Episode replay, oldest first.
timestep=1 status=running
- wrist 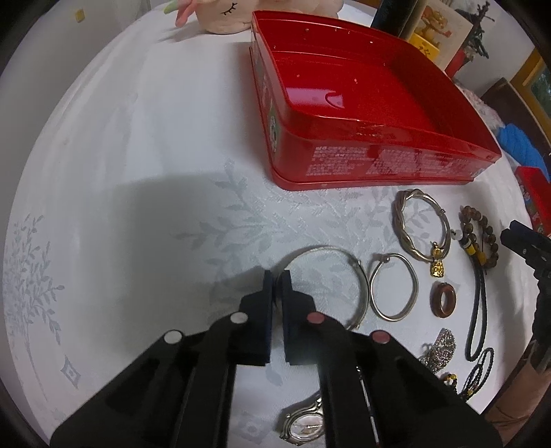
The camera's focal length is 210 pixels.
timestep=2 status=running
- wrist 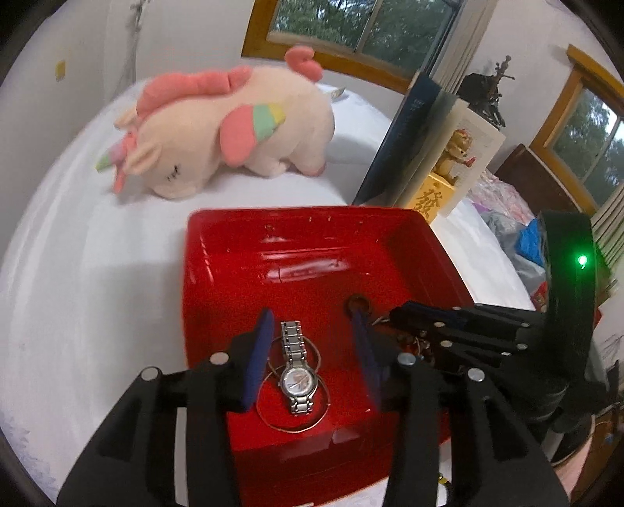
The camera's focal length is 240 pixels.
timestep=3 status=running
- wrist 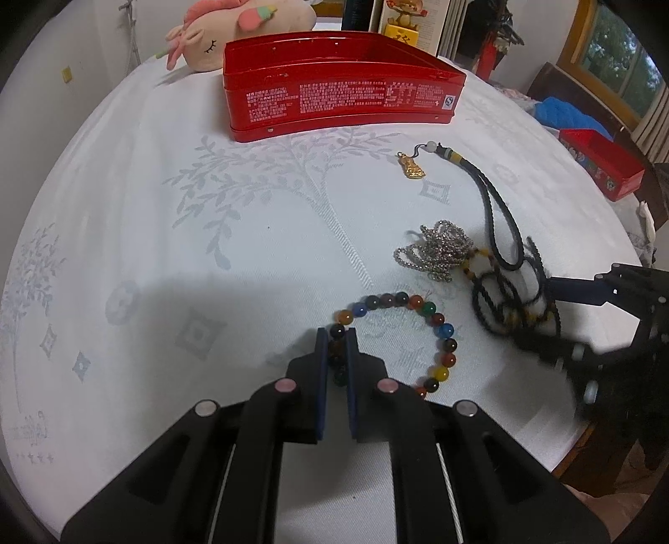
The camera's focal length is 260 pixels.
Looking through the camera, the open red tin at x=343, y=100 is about 191 mm away.
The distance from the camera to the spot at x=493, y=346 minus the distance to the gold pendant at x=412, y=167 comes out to -65 mm.
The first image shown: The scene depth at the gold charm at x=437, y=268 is 139 mm.
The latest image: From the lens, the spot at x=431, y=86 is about 196 mm away.
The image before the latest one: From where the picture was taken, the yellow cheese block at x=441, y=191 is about 325 mm away.
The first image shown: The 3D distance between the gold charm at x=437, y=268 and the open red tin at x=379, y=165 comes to 103 mm.
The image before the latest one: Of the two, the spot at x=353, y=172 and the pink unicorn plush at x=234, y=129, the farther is the spot at x=353, y=172.
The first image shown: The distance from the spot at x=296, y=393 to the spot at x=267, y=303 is 74 mm.
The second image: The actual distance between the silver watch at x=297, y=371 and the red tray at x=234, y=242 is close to 135 mm.
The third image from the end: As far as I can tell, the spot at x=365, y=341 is 68 mm from the camera.
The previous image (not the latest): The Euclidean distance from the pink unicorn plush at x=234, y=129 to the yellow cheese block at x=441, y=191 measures 303 mm.
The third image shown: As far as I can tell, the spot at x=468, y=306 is 138 mm from the camera.
